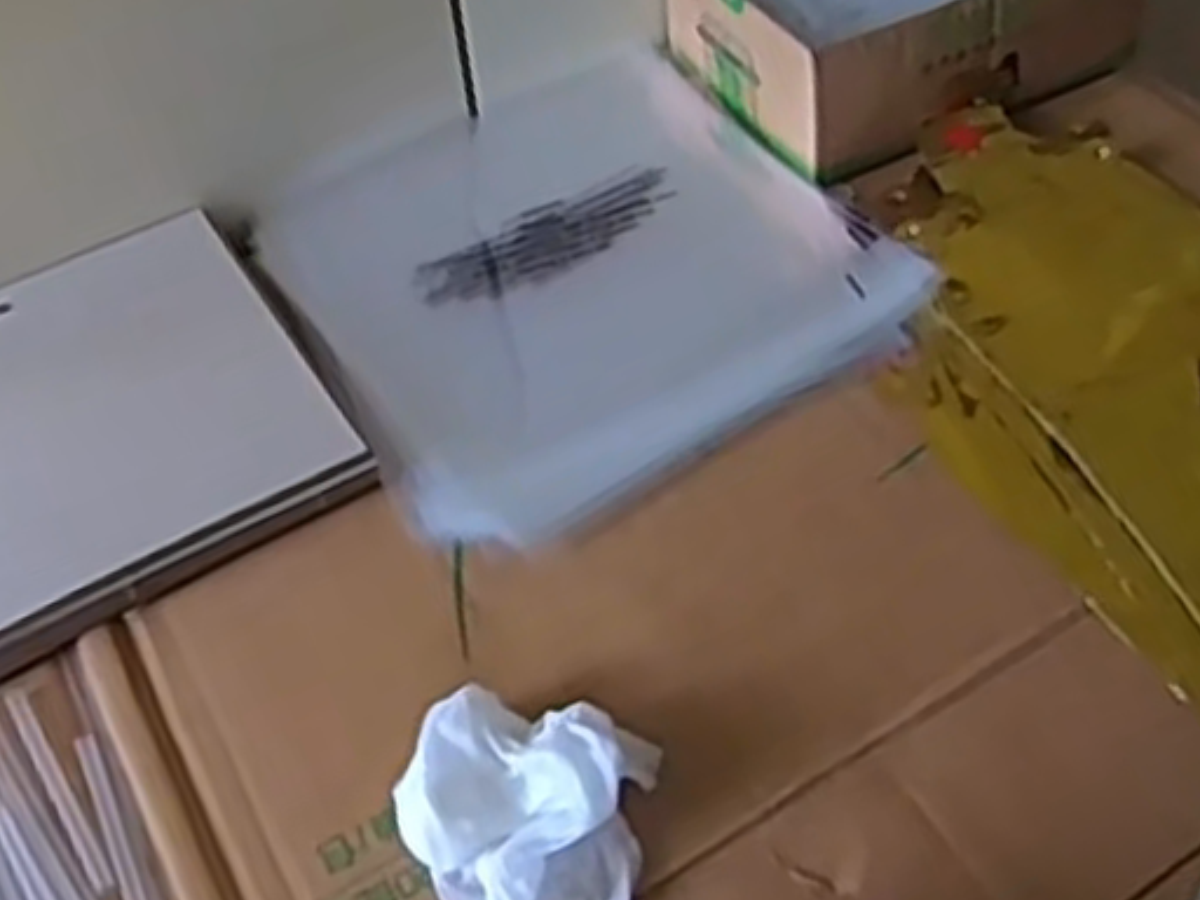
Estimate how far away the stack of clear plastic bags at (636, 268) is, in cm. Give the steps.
Edges: (421, 535), (916, 250)
Real size ~ 23.4 cm
Size in pixels = sqrt((916 - 421)**2 + (535 - 250)**2) = 571 px
Focal length ~ 1540 px
Depth = focal length * real size / size in pixels = 1540 * 23.4 / 571 = 63.1 cm
